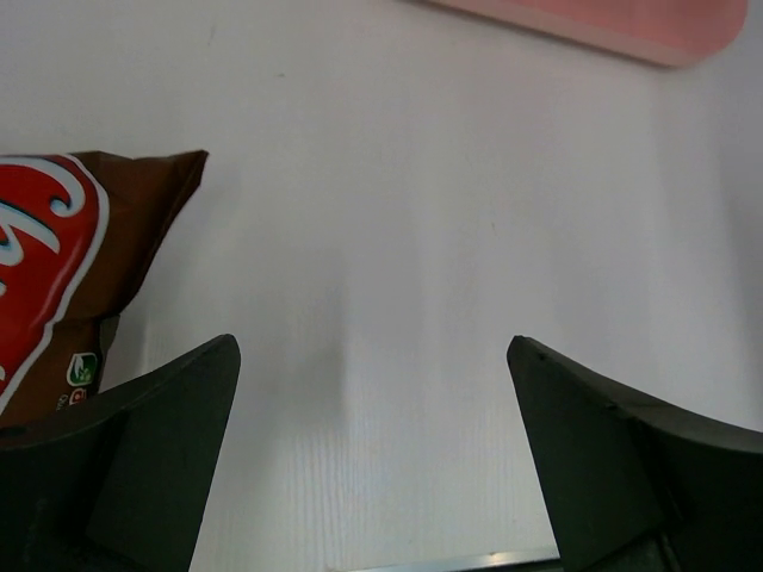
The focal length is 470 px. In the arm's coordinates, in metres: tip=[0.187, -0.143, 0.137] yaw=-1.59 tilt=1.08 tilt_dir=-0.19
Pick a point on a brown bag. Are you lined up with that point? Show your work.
Brown bag: at (59, 274)
Spot straight below the gripper: (310, 361)
Gap right in the image ≈ -0.110 m
Gap up in the image ≈ 0.028 m
Image right, in the arm's axes = (cos(yaw), sin(yaw)) = (cos(-1.59), sin(-1.59)) = (-0.019, -1.000)
Image up, in the arm's axes = (-sin(yaw), cos(yaw)) = (1.000, -0.019)
Move = gap right * image right + gap up * image up = -0.110 * (-0.019, -1.000) + 0.028 * (1.000, -0.019) = (0.030, 0.109) m
Target = tip + move = (0.187, -0.143) + (0.030, 0.109) = (0.217, -0.034) m
Length of the move = sqrt(0.030^2 + 0.109^2) = 0.113 m
Lined up (within 0.02 m)? 0.113 >= 0.02, so no
